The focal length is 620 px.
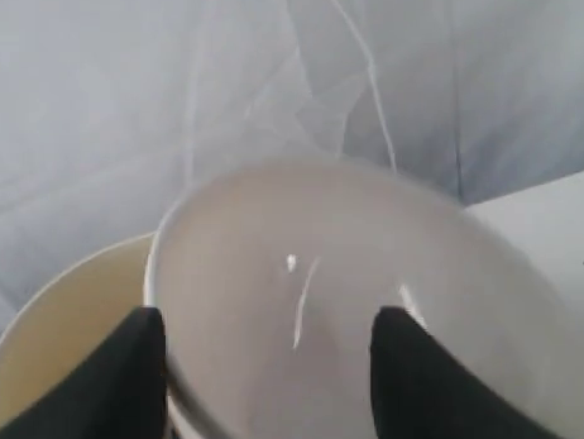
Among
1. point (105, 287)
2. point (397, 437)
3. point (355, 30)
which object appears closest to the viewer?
point (397, 437)

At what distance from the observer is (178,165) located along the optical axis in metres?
0.44

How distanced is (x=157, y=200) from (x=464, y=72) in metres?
0.24

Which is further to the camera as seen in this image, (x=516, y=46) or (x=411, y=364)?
(x=516, y=46)

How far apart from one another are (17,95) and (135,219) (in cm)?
13.0

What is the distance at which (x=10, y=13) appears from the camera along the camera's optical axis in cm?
33.7

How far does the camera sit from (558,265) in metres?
0.38

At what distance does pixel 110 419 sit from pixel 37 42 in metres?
0.33

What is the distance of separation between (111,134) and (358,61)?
0.17 meters

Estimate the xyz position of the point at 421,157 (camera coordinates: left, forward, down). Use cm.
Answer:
(-9.9, 47.9, -4.7)

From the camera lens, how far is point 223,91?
0.40m

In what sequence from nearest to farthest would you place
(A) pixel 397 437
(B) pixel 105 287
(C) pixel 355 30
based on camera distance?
(A) pixel 397 437 < (B) pixel 105 287 < (C) pixel 355 30

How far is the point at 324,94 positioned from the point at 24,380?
0.27 m

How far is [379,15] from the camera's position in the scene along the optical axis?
0.39m

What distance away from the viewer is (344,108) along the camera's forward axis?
0.43 meters

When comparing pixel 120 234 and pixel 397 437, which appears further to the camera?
pixel 120 234

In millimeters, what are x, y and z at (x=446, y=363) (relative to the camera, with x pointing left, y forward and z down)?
(-23, 96, 21)

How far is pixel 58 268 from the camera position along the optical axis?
48.6 centimetres

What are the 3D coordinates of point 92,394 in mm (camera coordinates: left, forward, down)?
(27, 84, 23)

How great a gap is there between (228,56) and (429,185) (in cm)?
20.3

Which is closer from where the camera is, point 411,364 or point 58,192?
point 411,364

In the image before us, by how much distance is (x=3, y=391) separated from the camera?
230 millimetres

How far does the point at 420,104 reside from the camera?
44.3cm
